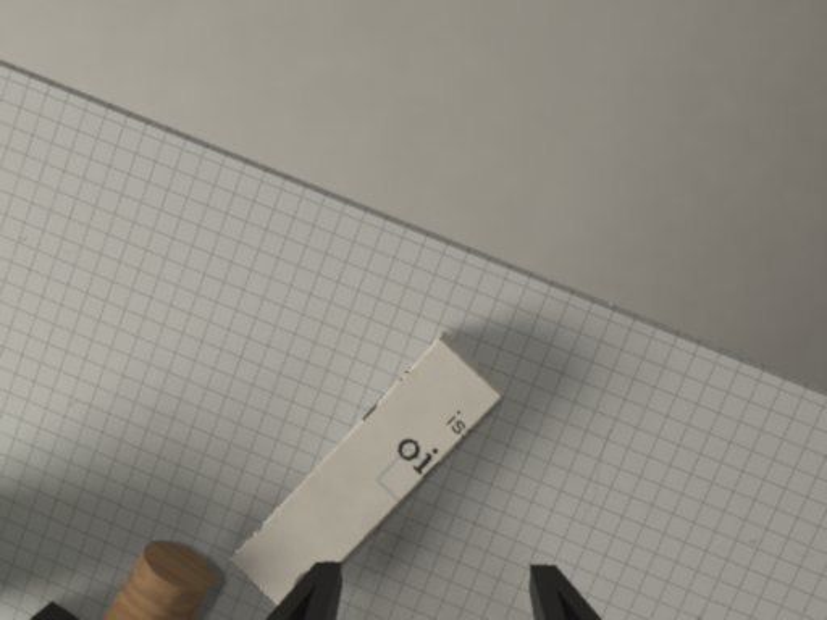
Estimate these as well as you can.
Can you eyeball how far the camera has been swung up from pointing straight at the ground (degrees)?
~7 deg

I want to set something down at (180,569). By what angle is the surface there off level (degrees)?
~90 deg

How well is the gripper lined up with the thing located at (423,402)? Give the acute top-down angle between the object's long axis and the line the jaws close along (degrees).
~47 deg

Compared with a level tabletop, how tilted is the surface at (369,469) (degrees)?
~0 deg

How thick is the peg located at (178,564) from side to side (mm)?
~28 mm

